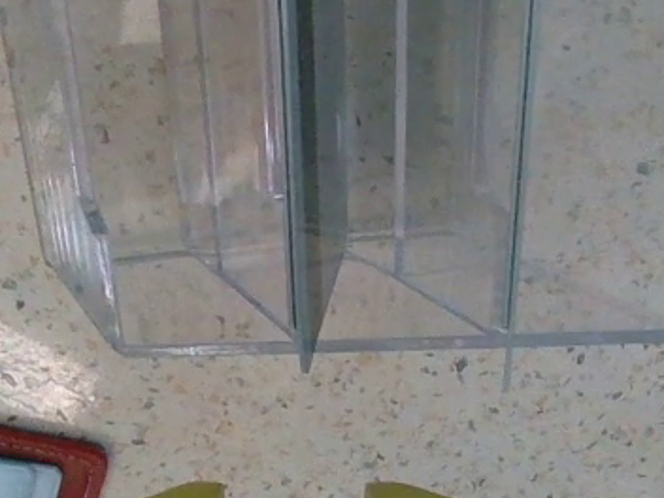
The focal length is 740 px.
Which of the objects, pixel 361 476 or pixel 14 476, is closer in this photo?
pixel 14 476

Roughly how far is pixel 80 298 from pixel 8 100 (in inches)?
1.90

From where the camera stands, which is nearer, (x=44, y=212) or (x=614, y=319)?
(x=44, y=212)

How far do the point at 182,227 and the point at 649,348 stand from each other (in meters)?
0.134

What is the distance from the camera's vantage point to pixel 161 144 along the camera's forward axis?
16.0 centimetres

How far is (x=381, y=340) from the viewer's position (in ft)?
0.630

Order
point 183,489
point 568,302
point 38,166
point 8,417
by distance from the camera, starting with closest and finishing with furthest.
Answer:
point 183,489
point 38,166
point 8,417
point 568,302

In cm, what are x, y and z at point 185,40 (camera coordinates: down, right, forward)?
(-4.4, -3.1, 15.3)

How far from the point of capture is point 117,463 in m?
0.190

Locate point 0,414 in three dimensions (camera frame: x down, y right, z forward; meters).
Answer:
(0.041, -0.082, 0.178)

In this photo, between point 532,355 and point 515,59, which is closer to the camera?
point 515,59

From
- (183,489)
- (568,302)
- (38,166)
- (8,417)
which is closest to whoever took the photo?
(183,489)

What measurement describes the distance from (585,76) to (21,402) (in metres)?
0.157

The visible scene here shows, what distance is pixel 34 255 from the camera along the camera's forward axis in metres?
0.164

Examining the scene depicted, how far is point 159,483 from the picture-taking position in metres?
0.196

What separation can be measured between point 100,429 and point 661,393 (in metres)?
0.157

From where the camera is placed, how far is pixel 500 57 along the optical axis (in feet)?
0.554

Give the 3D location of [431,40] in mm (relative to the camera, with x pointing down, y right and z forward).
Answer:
(-46, 22, 164)

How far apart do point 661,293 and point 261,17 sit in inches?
5.10

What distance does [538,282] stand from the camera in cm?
19.5

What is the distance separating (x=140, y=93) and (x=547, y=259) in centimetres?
10.9

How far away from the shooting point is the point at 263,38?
15.7cm

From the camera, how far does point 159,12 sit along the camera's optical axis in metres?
0.150
